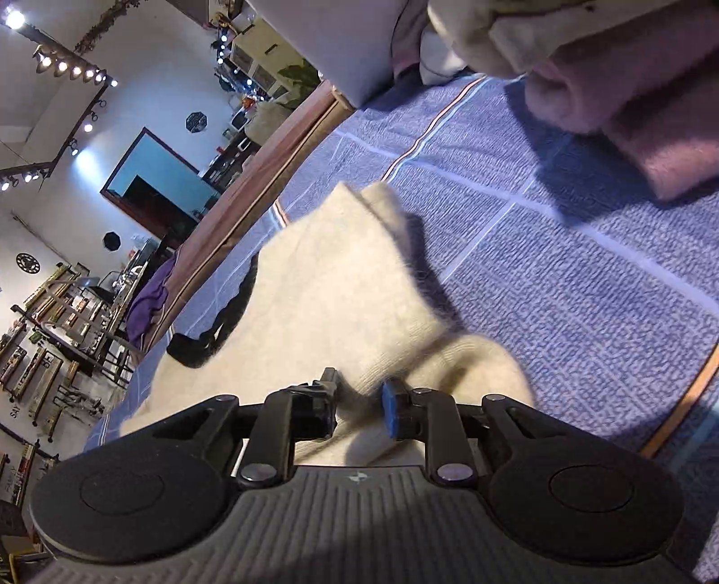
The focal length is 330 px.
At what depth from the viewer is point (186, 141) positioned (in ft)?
13.366

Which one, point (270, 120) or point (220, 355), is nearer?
point (220, 355)

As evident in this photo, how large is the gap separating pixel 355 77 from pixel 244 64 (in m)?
2.594

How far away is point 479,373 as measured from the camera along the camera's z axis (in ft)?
0.480

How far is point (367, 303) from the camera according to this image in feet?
0.542

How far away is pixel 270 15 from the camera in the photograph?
277 millimetres

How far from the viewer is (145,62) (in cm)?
318.7

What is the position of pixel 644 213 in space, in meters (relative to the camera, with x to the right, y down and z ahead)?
(0.147, -0.043, 0.127)

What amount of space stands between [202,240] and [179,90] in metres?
4.360

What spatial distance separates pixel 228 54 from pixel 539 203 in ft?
11.937

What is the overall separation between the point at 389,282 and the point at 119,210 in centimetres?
542.0

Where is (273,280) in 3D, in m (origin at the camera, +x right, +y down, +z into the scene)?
(-0.099, -0.017, 0.368)

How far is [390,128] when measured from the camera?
1.289 ft

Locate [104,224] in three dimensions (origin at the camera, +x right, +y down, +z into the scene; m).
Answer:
(-3.887, -1.069, 3.923)

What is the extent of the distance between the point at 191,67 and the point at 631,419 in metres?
5.449

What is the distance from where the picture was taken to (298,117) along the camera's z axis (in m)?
1.122

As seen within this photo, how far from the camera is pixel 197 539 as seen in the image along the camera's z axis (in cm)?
3.7

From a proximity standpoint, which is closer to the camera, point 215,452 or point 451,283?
point 215,452

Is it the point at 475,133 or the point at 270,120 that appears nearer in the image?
the point at 475,133

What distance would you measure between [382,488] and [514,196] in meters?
0.204

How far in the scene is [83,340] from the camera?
10.092ft

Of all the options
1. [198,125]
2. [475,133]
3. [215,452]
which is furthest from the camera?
[198,125]

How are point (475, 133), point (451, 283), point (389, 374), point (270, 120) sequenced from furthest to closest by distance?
point (270, 120), point (475, 133), point (451, 283), point (389, 374)
